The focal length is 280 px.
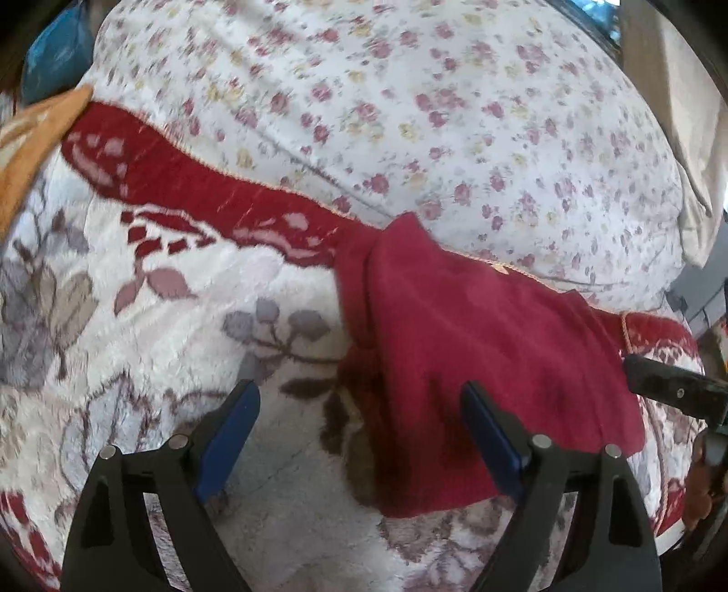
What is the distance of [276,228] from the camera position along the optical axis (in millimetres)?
241

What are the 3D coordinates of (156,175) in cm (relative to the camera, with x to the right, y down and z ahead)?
(-22.9, -14.6, 22.7)

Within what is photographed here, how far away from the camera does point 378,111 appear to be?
11.23 inches

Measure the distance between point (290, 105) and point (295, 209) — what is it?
13.8 cm

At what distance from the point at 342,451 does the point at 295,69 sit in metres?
0.406

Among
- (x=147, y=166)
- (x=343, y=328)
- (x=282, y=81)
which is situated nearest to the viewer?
(x=343, y=328)

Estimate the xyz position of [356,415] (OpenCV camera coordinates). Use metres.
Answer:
(-0.002, 0.064, 0.154)

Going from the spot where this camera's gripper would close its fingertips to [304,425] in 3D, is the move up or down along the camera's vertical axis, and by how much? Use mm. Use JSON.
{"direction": "down", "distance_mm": 31}

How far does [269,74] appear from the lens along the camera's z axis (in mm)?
250

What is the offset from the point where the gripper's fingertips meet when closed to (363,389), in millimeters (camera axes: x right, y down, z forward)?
(2, 14, 26)

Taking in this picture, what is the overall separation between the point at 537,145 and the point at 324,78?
1.054 feet

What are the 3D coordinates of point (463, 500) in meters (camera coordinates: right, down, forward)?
(0.049, 0.093, 0.103)

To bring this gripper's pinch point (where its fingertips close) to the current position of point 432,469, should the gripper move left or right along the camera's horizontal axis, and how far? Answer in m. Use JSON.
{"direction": "right", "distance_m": 0.033}

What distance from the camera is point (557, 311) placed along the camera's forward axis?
27.9cm

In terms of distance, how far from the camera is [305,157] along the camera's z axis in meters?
0.297

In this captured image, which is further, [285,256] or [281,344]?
[285,256]

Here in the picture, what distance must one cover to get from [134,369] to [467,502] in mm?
201

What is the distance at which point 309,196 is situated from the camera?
326 millimetres

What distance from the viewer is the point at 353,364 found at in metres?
0.162

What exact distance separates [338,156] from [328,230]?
3.84 inches

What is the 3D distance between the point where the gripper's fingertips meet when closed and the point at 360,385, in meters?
0.030

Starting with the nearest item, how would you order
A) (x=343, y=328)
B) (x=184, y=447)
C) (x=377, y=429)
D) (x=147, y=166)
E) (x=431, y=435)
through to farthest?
1. (x=184, y=447)
2. (x=431, y=435)
3. (x=377, y=429)
4. (x=343, y=328)
5. (x=147, y=166)

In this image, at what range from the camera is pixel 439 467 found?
0.109 m

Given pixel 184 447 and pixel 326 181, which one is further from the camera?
pixel 326 181

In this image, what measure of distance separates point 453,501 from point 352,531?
0.173 ft

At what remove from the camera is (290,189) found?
12.50 inches

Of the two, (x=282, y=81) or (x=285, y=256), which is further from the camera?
(x=282, y=81)
